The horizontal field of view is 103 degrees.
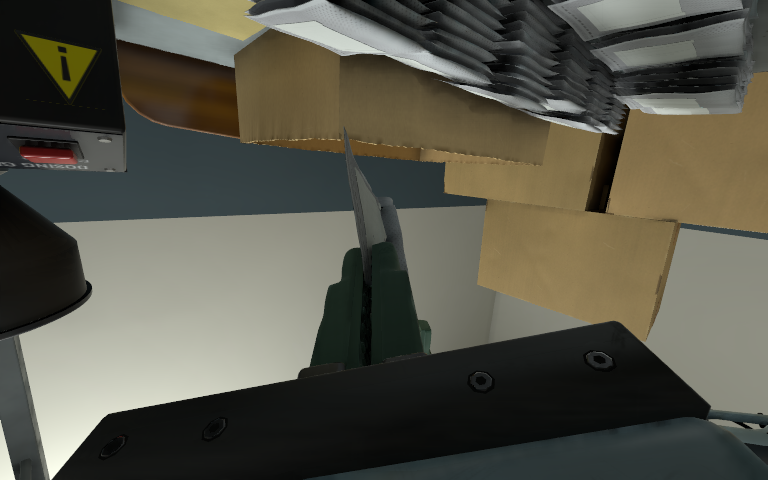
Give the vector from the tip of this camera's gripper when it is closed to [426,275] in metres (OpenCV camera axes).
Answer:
(0.214, 0.164, 1.371)

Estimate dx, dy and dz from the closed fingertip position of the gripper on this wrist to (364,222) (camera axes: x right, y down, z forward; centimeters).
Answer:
(-0.4, -1.9, -1.2)

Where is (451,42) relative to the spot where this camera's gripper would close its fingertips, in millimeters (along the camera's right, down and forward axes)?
(49, -139, 49)

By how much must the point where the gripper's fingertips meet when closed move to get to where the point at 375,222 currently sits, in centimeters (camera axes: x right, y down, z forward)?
(0.1, -2.1, 1.8)

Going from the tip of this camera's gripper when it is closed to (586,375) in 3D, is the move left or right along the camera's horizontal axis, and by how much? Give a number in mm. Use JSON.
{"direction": "right", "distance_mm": 39}

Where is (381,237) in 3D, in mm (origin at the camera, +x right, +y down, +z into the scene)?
(-1, -1, 177)

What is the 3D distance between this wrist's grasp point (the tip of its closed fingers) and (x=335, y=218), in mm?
979

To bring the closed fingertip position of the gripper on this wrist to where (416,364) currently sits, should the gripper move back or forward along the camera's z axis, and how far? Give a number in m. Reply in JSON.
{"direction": "back", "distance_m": 0.090}

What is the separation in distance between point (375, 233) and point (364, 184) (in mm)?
27

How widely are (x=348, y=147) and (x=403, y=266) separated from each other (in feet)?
0.271

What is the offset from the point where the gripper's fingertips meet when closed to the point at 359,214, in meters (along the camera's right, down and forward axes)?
(-0.005, -0.022, -0.018)

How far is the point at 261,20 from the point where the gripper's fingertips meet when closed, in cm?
16.0

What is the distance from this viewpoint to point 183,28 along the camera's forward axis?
0.352 metres

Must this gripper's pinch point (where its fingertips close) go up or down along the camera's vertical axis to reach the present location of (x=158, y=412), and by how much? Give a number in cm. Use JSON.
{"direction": "down", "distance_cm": 2.5}

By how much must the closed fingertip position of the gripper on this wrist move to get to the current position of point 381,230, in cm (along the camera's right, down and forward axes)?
(0.4, -1.7, 2.7)

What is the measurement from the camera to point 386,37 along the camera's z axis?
160mm

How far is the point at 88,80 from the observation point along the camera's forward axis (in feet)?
0.595

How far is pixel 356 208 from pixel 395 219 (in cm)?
7.6

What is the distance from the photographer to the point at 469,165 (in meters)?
0.866

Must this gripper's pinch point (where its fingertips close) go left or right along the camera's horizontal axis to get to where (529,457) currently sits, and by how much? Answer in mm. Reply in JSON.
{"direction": "right", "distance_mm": 25}
